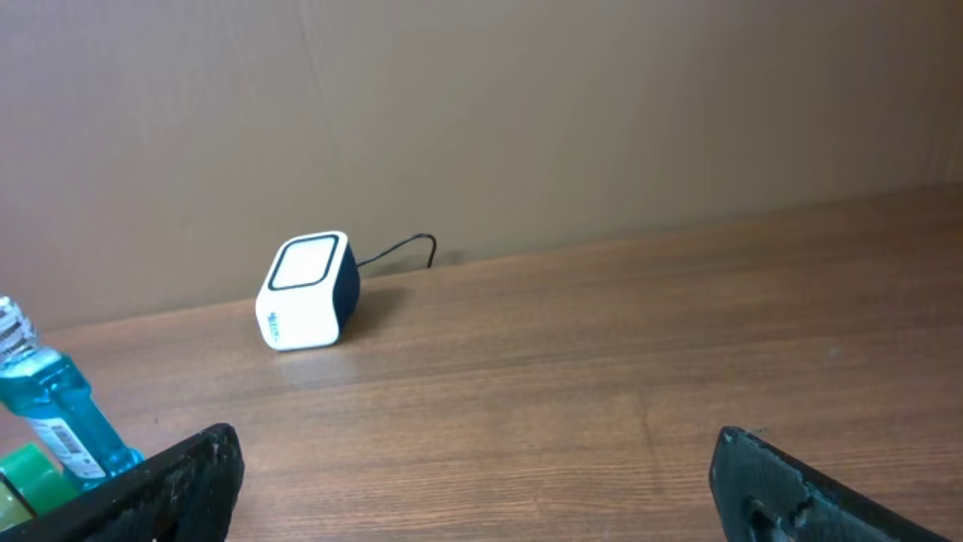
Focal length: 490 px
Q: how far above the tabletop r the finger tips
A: 0.188 m.
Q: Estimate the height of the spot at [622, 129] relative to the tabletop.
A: 0.133 m.
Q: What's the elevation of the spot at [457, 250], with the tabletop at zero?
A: 0.016 m.
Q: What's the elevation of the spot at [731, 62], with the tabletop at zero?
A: 0.183 m.
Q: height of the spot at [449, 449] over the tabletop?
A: 0.000 m.
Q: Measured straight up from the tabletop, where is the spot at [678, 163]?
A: 0.080 m.
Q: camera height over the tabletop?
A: 0.259 m.
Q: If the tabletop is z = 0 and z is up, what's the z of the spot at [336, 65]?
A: 0.264 m.
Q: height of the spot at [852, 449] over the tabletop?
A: 0.000 m.
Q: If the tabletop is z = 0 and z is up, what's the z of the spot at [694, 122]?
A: 0.126 m.
